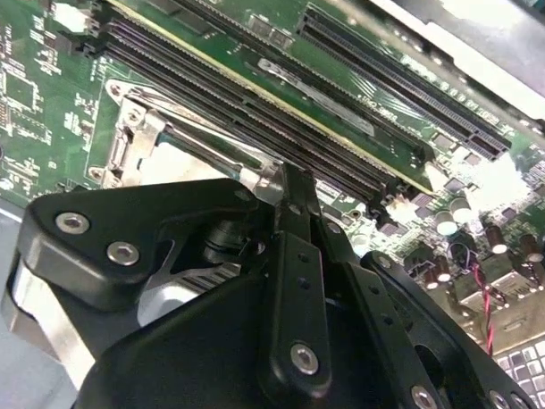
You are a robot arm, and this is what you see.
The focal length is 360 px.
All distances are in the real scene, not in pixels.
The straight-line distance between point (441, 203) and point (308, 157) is 6.6 cm.
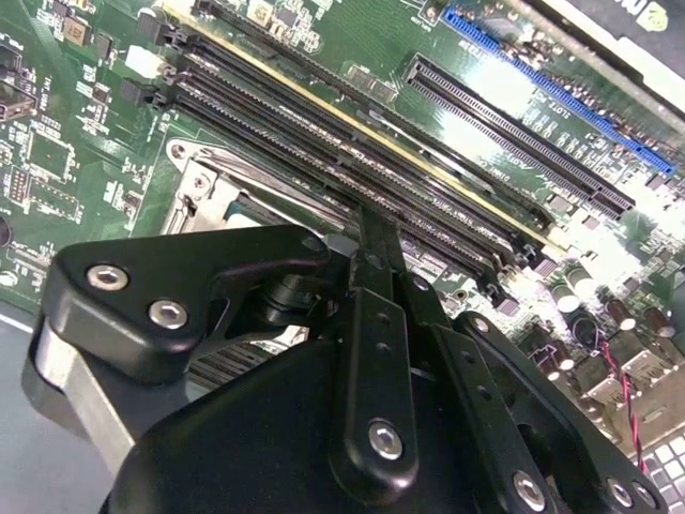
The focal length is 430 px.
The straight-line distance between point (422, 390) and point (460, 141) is 9.3 cm.
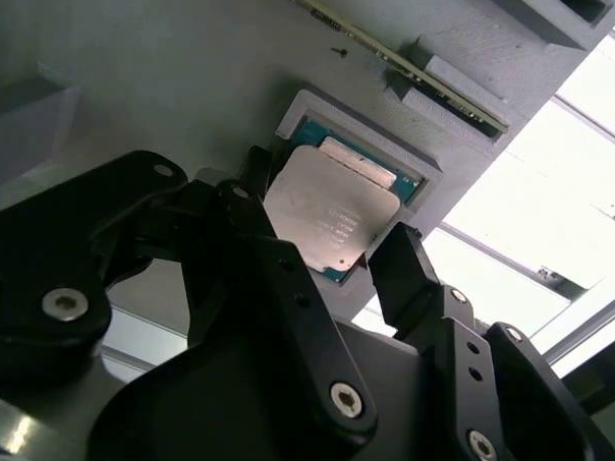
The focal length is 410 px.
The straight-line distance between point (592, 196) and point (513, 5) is 9.2 cm.
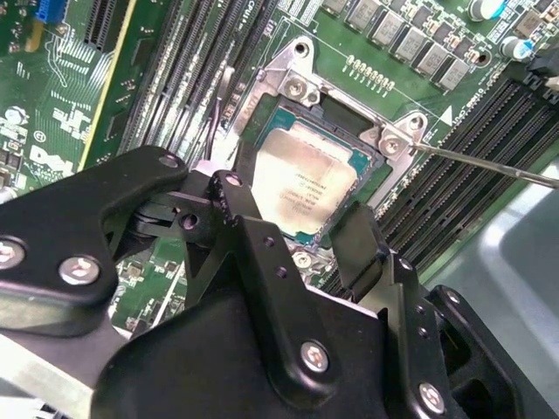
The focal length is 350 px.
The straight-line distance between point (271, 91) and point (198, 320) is 10.0 cm.
